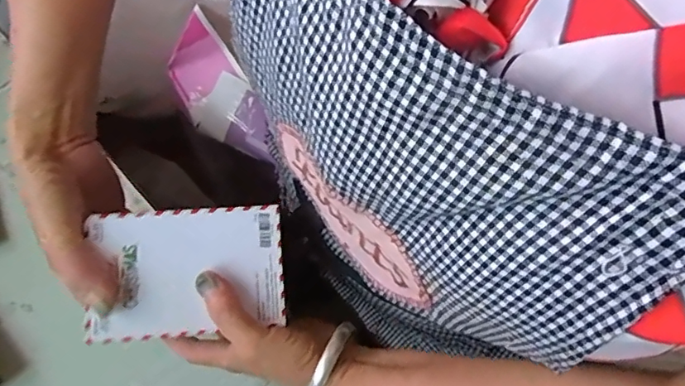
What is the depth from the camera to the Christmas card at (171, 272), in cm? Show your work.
Edge pixels: (84, 314), (285, 302)
Real span across the line of sight ≈ 13.2 cm
Apparent span = √((285 - 84)² + (314 - 302)²) = 201 px
Focal length ≈ 530 px
Distance from the camera = focal length · real span / apparent span = 530 · 13.2 / 201 = 34.8 cm
